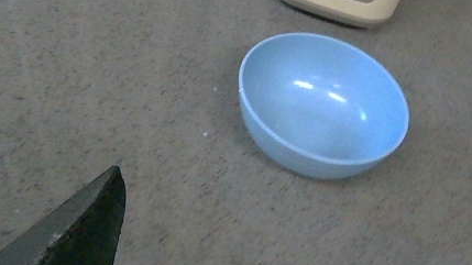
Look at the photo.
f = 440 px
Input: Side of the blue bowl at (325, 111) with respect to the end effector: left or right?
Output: The lateral correction needed for the blue bowl at (325, 111) is to the right.
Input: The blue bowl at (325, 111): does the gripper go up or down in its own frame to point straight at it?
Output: For pointing at the blue bowl at (325, 111), the required vertical shift in the gripper's frame is down.
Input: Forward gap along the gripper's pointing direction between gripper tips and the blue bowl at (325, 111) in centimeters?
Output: Ignoring sideways offset, the blue bowl at (325, 111) is ahead of the fingertips along the gripper's axis by 24.5 cm.
